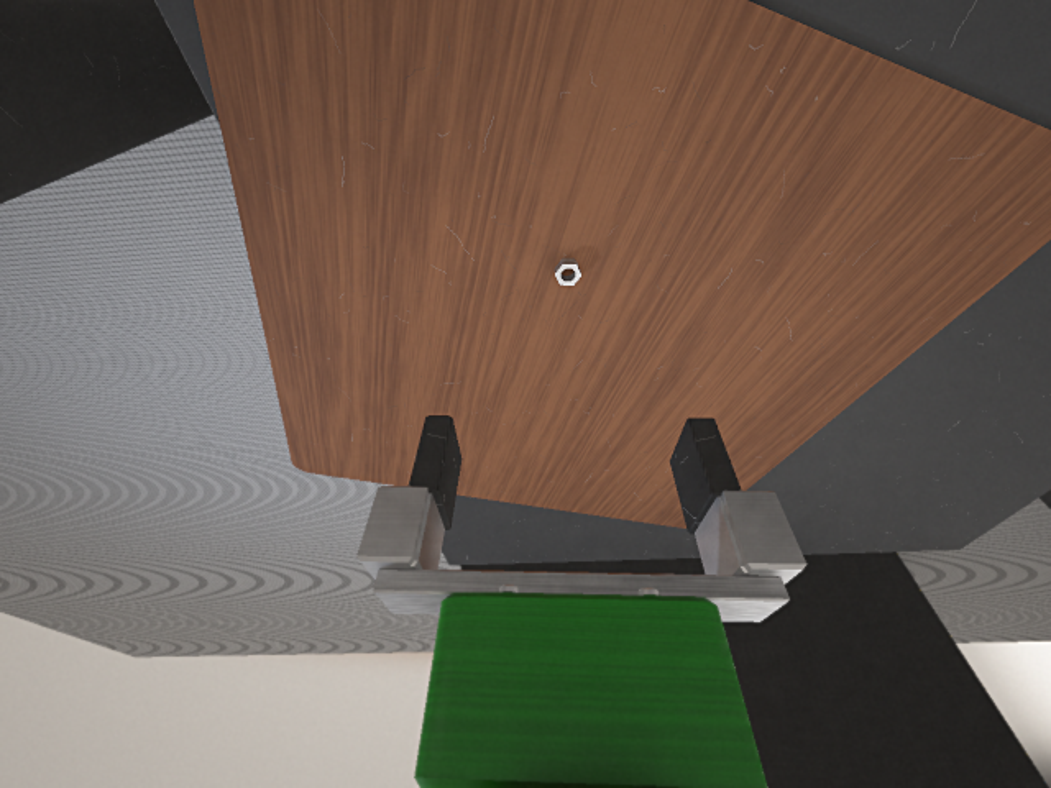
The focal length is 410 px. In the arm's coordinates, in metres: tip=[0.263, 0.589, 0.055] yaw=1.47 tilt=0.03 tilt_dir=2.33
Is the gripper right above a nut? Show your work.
Nut: pixel (570, 278)
Going straight down, the gripper lands at: (552, 268)
Gap right in the picture ≈ 0.011 m
Gap up in the picture ≈ -0.005 m
Picture right, in the arm's axes = (cos(yaw), sin(yaw)) = (cos(1.47), sin(1.47)) = (0.101, 0.995)
Picture up, in the arm's axes = (-sin(yaw), cos(yaw)) = (-0.995, 0.101)
Move = gap right · picture right + gap up · picture up = 0.011 · (0.101, 0.995) + (-0.005) · (-0.995, 0.101) = (0.006, 0.010) m
Goal = tip + move = (0.263, 0.589) + (0.006, 0.010) = (0.269, 0.599) m
Length of the move = √(0.006² + 0.010²) = 0.012 m
Lined up (within 0.02 m)? 0.012 < 0.02, so yes
